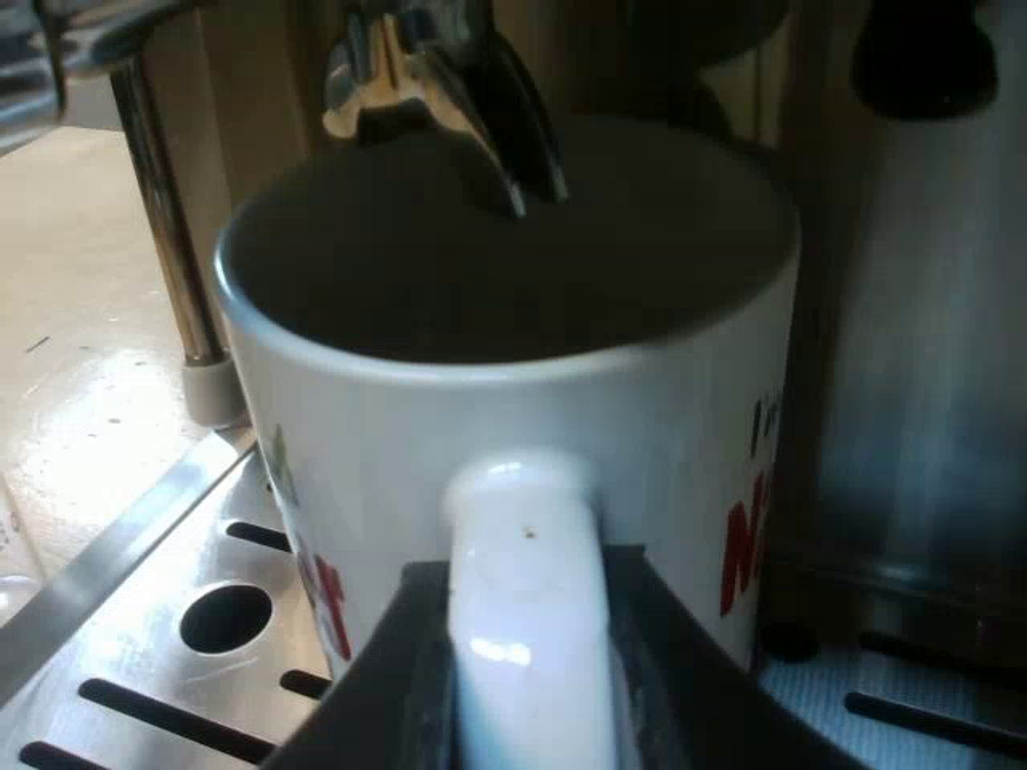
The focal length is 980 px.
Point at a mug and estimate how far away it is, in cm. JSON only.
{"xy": [490, 393], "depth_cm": 10.9}
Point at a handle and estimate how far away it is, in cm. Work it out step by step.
Location: (530, 613)
Endpoints: (450, 616), (607, 607)
Span in pixels = √((607 − 450)² + (616 − 607)²) = 157 px
Real span ≈ 1.5 cm
Depth = focal length × real span / span in pixels = 980 × 1.5 / 157 = 9.4 cm
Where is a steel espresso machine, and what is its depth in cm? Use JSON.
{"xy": [169, 650], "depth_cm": 19.9}
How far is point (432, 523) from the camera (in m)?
0.120
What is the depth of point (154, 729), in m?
0.184
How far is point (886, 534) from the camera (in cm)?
19.4
